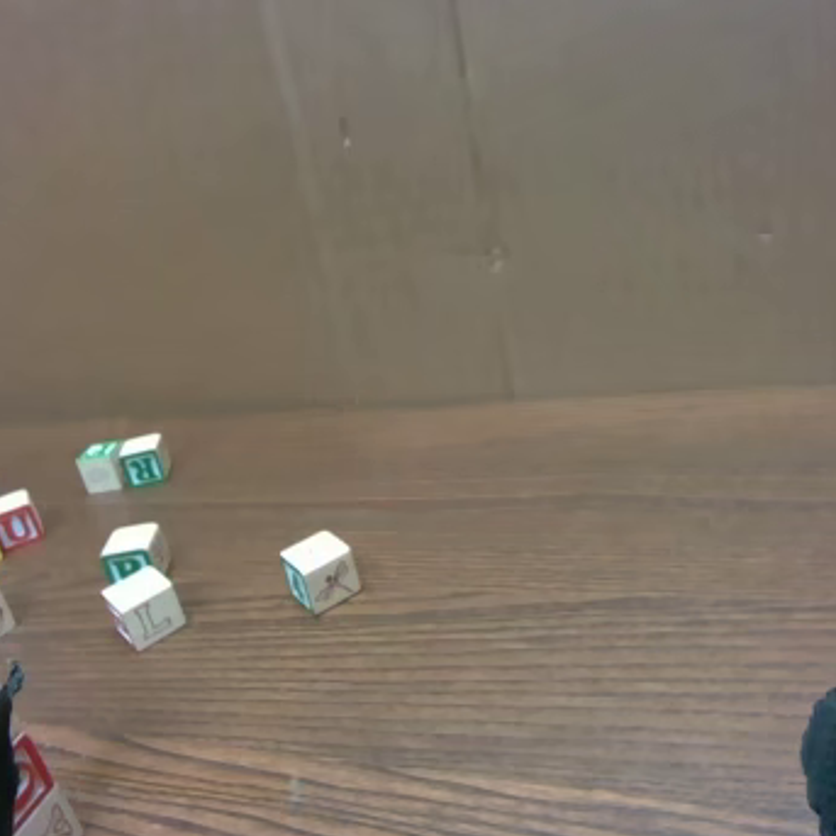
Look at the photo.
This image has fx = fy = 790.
[request] Which side of the number cube at 135,549, left or right, should a spoon go if it must sit between the number cube at 135,549 and the bird cube at 320,561 in the picture?
A: left B: right
[reply] B
[request] Were the number cube at 135,549 and the bird cube at 320,561 swapped, would the camera then see the bird cube at 320,561 to the right or left of the number cube at 135,549?
A: right B: left
[reply] B
